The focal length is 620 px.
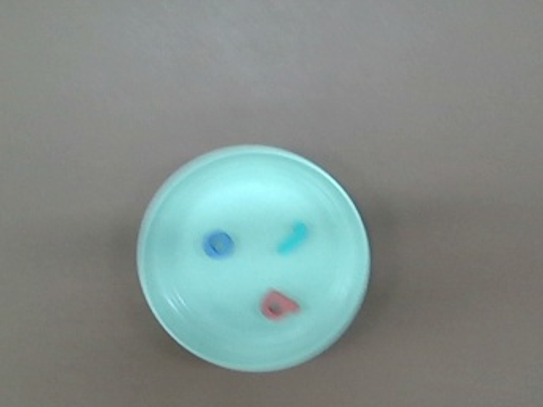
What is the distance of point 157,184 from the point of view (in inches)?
21.32

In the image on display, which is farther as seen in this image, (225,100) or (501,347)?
(501,347)

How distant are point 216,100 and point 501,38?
0.251m

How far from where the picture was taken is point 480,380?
1.875ft

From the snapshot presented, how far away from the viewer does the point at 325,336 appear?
53.9 cm

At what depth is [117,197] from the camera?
21.37 inches

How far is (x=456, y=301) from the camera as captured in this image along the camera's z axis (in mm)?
560

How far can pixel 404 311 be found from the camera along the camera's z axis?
0.561m

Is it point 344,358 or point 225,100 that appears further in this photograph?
point 344,358

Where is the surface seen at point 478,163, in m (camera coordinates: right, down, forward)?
(0.184, -0.035, 0.542)

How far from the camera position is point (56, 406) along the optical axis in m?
0.569

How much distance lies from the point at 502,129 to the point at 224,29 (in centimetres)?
25.7

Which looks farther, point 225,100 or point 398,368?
point 398,368

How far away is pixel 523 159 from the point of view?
1.778 ft

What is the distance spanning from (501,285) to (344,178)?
178 mm

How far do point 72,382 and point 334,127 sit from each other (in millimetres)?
336

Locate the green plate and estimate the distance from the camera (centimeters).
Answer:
(255, 314), 55.2 centimeters

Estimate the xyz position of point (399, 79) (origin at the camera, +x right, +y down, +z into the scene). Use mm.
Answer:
(111, -106, 531)
